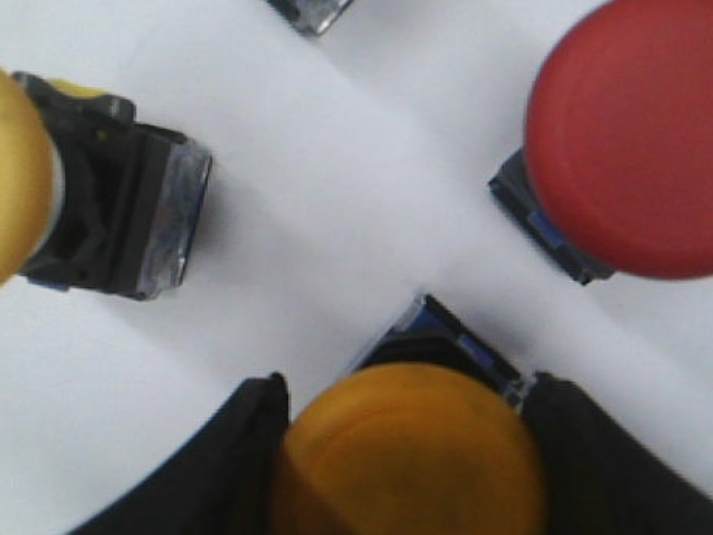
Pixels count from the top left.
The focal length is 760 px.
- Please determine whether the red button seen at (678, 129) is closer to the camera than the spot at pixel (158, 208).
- yes
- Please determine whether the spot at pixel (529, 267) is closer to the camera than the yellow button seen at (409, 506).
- no
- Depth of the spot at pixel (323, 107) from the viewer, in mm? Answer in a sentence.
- In camera coordinates, the spot at pixel (323, 107) has a depth of 178 mm.
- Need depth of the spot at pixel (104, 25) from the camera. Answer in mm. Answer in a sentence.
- The camera sees the spot at pixel (104, 25) at a depth of 185 mm.
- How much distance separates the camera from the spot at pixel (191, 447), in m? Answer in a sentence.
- Along the camera's viewing axis, the spot at pixel (191, 447) is 0.101 m out.
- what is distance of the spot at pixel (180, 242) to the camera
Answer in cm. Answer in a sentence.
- The distance from the camera to the spot at pixel (180, 242) is 17.5 cm.
